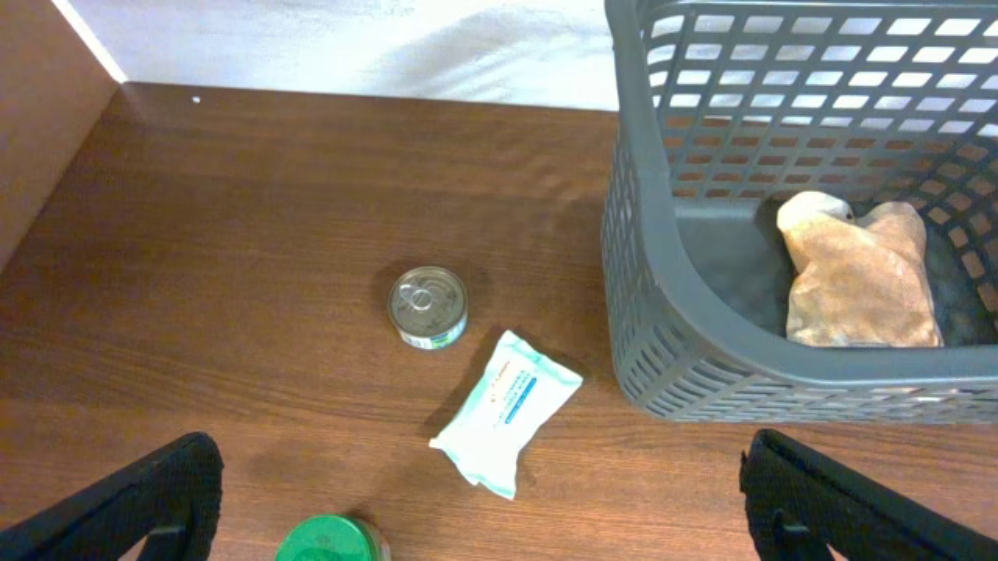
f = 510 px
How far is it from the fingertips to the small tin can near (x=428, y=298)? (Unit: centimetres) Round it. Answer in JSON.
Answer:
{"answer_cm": 40}
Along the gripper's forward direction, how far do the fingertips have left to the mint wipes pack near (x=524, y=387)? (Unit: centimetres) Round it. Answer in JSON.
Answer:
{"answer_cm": 29}
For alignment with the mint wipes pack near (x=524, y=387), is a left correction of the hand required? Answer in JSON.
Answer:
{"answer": false}
